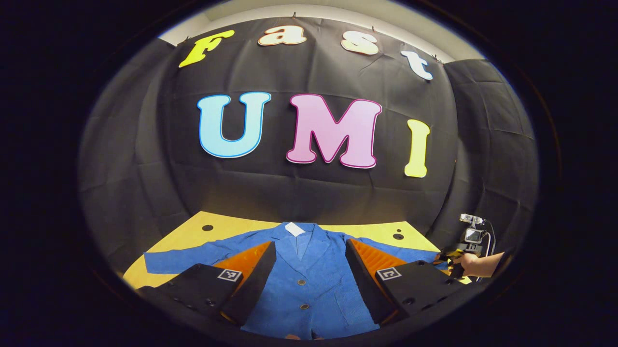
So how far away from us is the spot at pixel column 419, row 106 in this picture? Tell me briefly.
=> It's roughly 0.459 m from the lens.
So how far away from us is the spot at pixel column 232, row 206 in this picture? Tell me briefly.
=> It's roughly 0.626 m from the lens.
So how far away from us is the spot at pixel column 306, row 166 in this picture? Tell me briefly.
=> It's roughly 0.570 m from the lens.
